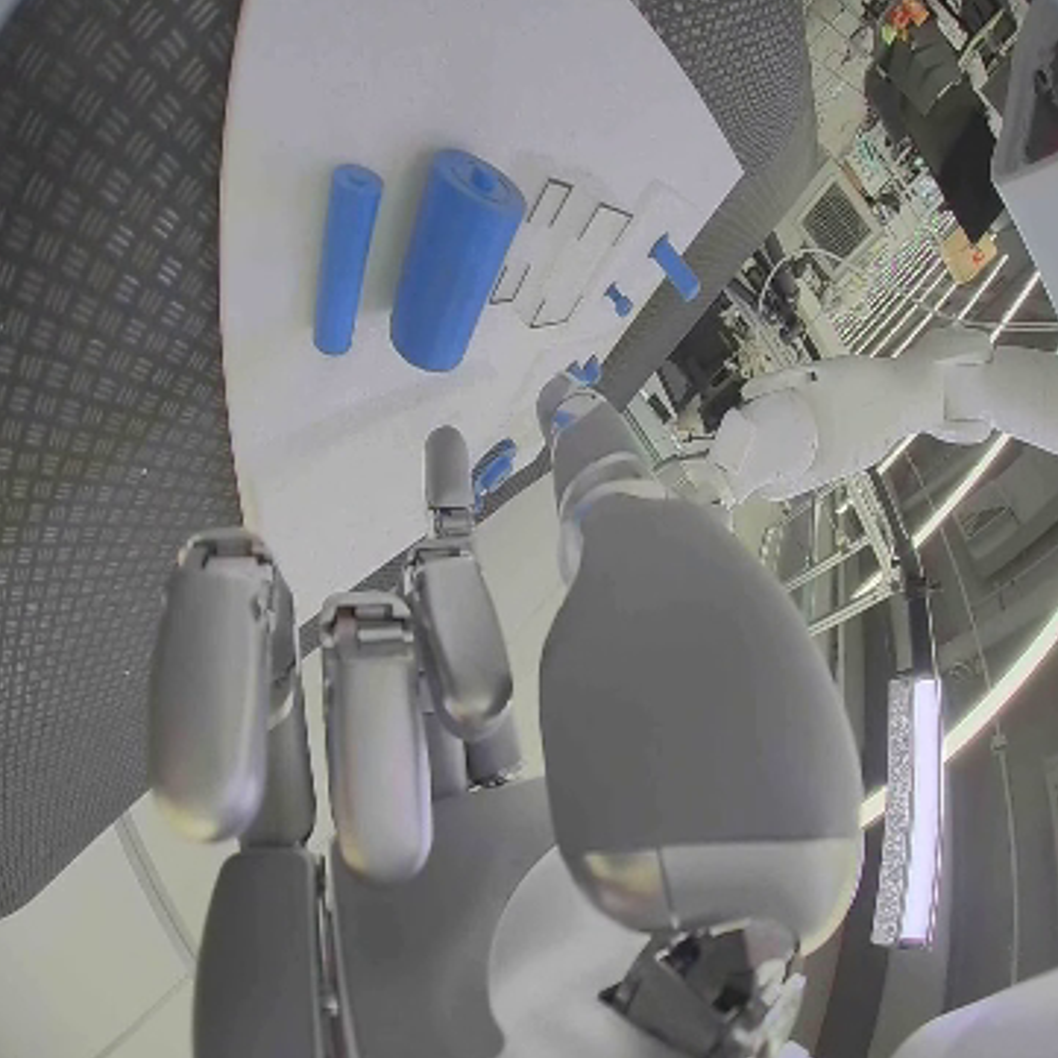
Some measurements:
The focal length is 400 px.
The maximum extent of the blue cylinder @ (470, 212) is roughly 0.061 meters.
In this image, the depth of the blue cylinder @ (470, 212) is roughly 0.098 meters.
